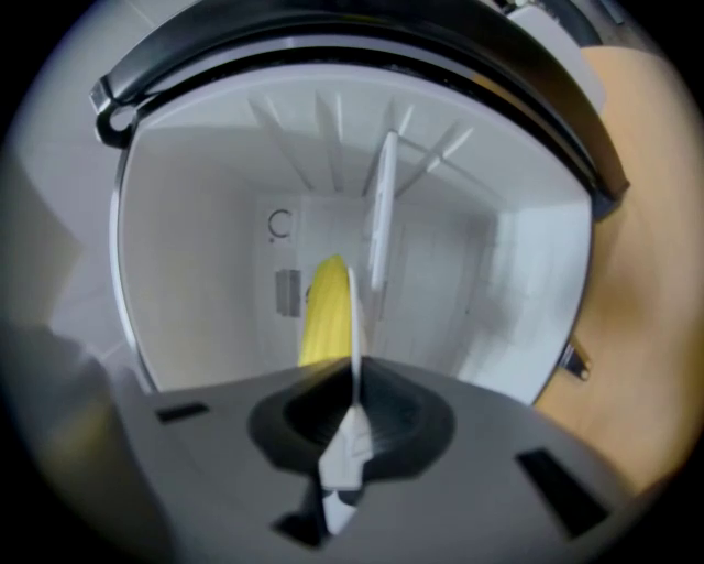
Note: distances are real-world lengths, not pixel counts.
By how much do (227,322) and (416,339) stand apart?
1.044ft

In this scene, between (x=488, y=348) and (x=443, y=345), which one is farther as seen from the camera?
(x=443, y=345)

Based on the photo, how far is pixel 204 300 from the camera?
14.5 cm

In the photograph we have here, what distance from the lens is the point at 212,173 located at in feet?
0.397

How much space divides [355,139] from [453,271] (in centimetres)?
26.7

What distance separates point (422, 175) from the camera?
138 millimetres

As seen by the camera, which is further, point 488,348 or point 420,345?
point 420,345

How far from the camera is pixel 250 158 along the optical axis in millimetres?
116

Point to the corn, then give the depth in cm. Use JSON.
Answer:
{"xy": [325, 308], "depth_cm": 13.0}

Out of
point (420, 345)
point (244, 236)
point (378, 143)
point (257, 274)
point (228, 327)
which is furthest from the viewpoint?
point (420, 345)

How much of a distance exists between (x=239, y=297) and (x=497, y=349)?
0.388 m

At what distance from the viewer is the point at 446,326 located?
297 mm

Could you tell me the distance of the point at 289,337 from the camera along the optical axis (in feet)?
0.941

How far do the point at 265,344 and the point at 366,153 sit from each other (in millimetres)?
335

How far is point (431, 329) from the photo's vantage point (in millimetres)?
297

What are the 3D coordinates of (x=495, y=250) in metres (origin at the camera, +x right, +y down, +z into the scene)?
(0.212, -0.041, 0.203)

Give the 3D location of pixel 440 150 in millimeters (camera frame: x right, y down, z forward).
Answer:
(62, -91, 93)

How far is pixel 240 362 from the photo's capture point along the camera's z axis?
211 millimetres

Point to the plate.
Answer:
[353, 321]
